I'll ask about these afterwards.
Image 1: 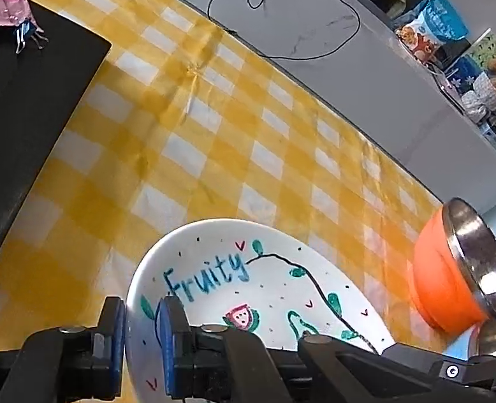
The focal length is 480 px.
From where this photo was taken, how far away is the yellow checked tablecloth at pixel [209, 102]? ~0.363 m
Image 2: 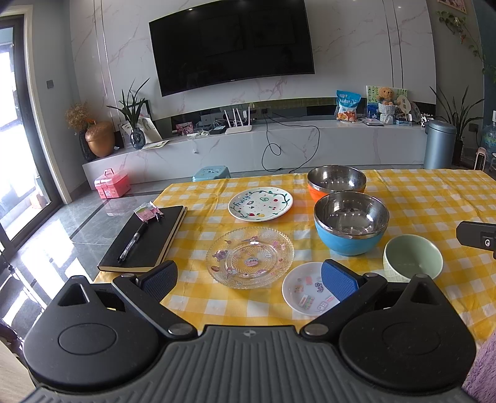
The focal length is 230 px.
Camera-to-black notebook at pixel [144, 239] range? ~0.429 m
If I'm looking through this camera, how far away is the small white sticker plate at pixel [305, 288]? ~0.308 m
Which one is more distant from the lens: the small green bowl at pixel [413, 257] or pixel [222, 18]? Pixel [222, 18]
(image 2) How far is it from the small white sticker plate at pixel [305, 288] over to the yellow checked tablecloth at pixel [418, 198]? ~0.381 m
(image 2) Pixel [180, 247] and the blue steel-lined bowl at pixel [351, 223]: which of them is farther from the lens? Pixel [180, 247]
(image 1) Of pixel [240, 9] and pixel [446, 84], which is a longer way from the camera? Pixel [446, 84]
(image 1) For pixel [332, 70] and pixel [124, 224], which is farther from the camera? Pixel [332, 70]
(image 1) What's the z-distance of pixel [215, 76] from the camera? ~0.393 m
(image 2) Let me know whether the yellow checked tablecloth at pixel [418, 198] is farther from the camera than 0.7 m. Nope
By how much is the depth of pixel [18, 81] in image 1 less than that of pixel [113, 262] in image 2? 0.156 m
